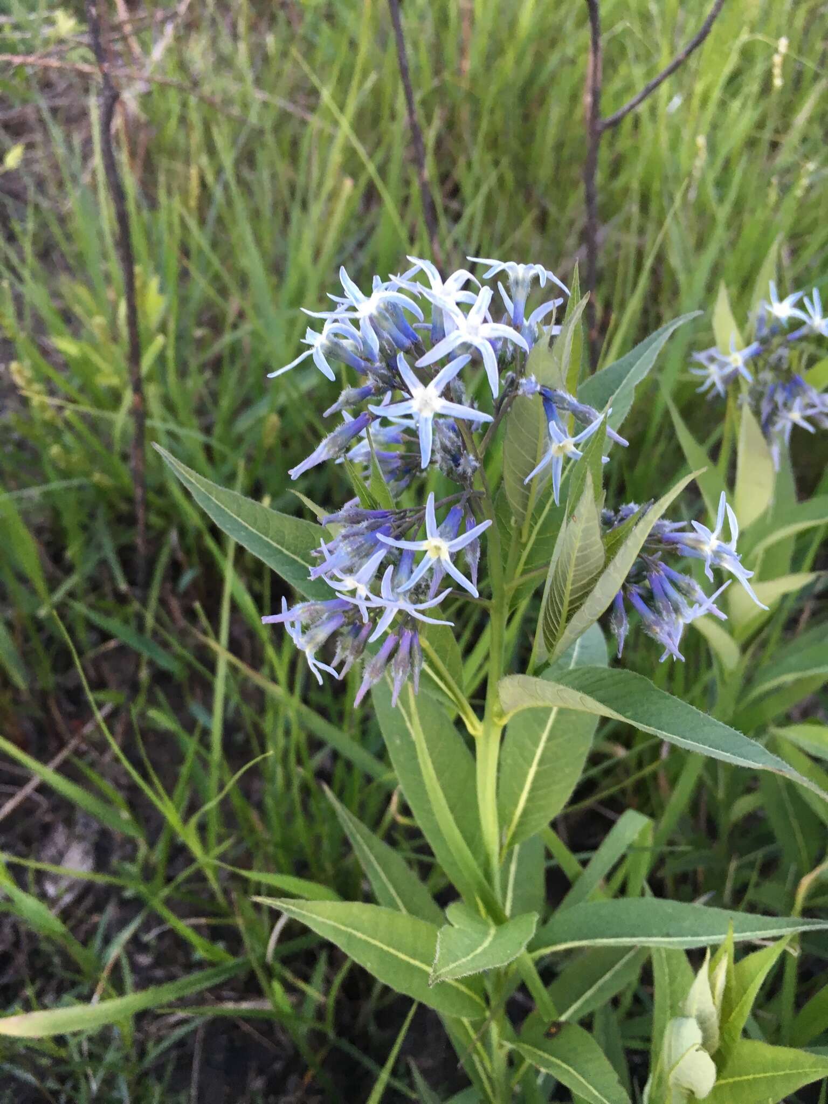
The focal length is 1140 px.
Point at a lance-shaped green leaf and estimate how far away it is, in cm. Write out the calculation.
Position in the image: (386, 951)
Edge pixels: (254, 898), (484, 1006)
Size in the image = sqrt((484 - 254)**2 + (1006 - 898)**2) = 254 px
Actual size ~ 5.4 cm
Depth = focal length * actual size / size in the image = 1140 * 5.4 / 254 = 24.2 cm
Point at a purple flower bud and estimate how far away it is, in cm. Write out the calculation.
Position in the image: (332, 444)
Edge pixels: (290, 477), (370, 414)
Size in the image = sqrt((370 - 290)**2 + (477 - 414)**2) = 102 px
Actual size ~ 2.0 cm
Depth = focal length * actual size / size in the image = 1140 * 2.0 / 102 = 22.4 cm
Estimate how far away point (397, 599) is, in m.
0.210
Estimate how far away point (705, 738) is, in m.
0.197
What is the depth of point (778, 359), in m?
0.331
